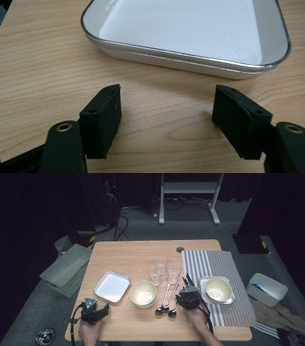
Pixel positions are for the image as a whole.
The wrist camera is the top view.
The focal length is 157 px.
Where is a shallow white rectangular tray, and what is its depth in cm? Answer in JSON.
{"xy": [187, 32], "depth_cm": 14.2}
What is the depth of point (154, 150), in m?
0.096
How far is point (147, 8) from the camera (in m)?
0.160
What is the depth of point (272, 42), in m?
0.120
